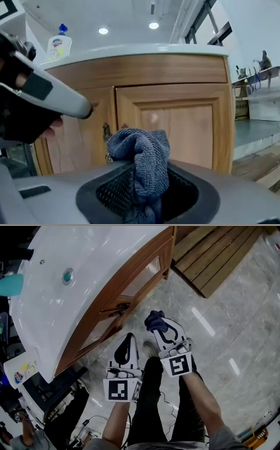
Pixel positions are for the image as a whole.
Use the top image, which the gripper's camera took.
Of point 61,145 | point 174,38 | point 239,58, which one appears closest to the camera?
point 61,145

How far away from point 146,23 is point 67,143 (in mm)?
6410

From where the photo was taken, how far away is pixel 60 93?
93 millimetres

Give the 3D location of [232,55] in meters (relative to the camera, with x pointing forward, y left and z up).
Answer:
(2.123, -2.631, 1.650)

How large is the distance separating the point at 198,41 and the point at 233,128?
17.753 ft

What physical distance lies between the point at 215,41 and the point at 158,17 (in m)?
3.24

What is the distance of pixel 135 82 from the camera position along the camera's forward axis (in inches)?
8.78

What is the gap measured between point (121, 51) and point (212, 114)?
0.855 feet

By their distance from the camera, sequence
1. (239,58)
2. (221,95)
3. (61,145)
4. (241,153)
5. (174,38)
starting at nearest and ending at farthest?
(221,95) → (61,145) → (241,153) → (239,58) → (174,38)

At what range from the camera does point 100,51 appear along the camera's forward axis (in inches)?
8.90

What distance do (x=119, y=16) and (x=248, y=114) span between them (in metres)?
6.30

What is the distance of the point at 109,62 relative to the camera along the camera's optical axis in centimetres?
22.6

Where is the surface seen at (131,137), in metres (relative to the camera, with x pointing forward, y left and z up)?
(0.094, 0.008, -0.023)

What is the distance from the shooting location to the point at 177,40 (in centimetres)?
530.4

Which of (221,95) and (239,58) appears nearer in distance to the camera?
(221,95)

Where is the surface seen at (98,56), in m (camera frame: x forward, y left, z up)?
(0.227, 0.100, 0.131)

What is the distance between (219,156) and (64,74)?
1.445 ft

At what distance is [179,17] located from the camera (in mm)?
3673

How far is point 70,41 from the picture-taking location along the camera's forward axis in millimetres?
326

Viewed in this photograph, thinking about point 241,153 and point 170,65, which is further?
point 241,153

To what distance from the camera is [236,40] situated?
1592 mm

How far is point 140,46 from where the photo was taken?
0.22 m

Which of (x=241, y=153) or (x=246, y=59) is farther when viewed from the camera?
(x=246, y=59)
